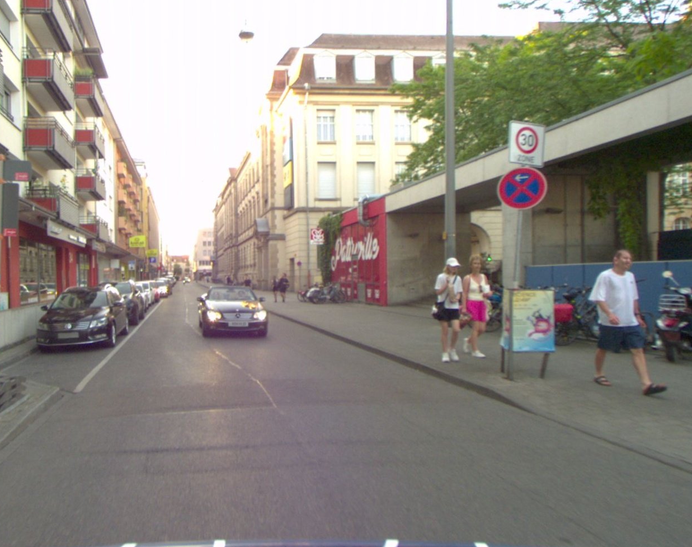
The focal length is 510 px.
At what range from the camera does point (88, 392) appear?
704 cm

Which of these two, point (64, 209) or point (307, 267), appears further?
point (307, 267)

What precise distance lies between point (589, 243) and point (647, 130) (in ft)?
17.4

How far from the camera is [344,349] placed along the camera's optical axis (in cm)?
1236

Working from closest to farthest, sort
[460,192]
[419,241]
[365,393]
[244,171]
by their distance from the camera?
[365,393]
[460,192]
[419,241]
[244,171]

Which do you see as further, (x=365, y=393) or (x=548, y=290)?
(x=548, y=290)

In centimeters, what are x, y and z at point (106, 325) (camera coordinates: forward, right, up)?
(1070, -547, -117)

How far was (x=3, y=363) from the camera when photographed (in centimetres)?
911

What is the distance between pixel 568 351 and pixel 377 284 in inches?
570

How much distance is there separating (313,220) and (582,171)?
3003 centimetres

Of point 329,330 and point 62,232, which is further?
point 62,232

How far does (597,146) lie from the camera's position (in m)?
12.9

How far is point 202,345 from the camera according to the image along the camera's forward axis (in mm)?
12073

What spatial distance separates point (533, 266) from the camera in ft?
50.4

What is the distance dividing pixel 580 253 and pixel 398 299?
8872 millimetres

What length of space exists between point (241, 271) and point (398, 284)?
55502 mm

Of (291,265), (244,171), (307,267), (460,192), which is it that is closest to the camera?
(460,192)

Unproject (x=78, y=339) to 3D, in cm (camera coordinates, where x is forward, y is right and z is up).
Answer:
(1006, -583, -144)

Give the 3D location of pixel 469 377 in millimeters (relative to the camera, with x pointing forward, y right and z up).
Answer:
(8714, 1800, -1638)

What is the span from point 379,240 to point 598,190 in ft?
37.0

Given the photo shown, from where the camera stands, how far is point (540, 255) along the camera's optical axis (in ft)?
52.8

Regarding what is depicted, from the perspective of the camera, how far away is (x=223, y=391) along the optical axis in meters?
7.27

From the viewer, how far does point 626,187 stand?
13566 mm
